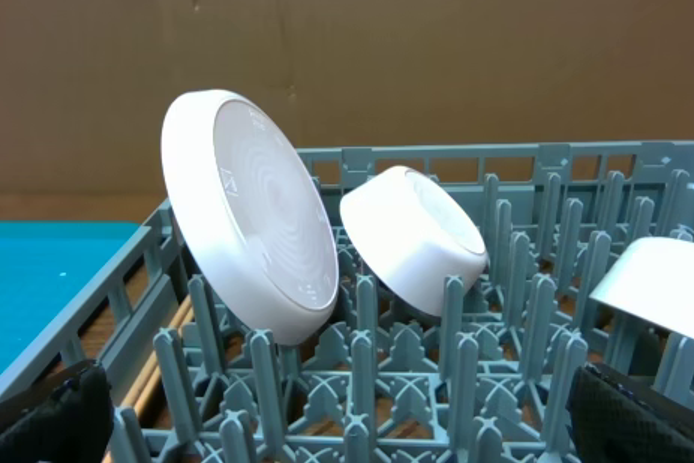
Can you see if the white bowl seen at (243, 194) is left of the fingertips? yes
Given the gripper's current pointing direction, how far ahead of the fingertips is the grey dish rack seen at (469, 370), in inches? 4.7 in more.
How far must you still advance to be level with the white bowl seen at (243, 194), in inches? Still 7.5 in.
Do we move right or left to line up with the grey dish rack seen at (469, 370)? Right, that's it.
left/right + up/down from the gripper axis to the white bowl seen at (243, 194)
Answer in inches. The in-plane displacement from the gripper axis to the white bowl seen at (243, 194) amounts to 2.3 in to the left and 1.6 in down.
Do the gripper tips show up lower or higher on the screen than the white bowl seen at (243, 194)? The gripper tips are lower in the frame.
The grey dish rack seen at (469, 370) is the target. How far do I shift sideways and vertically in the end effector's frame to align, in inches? It's 2.5 in to the right and 4.1 in down in the gripper's frame.
